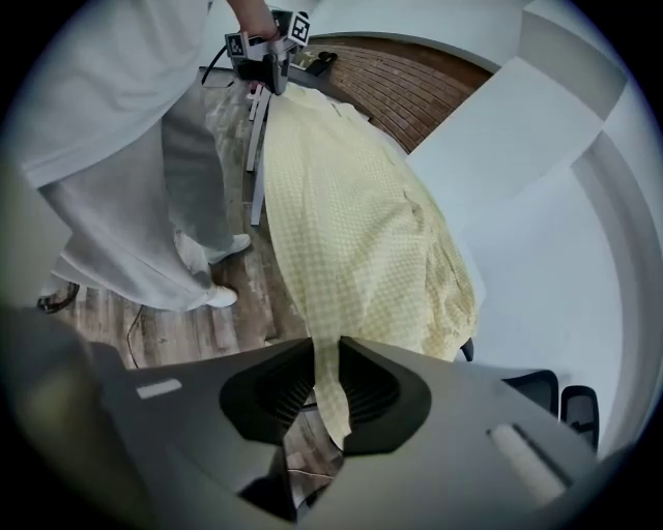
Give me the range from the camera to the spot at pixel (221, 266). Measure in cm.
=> It's about 70.6 cm away.
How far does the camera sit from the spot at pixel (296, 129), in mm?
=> Around 204 mm.
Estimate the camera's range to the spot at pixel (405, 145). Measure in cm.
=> It's roughly 77.1 cm from the lens.
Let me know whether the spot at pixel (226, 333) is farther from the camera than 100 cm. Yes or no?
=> no
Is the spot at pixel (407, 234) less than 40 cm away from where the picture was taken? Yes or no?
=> yes
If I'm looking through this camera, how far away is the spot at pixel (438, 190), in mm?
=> It's about 513 mm away.
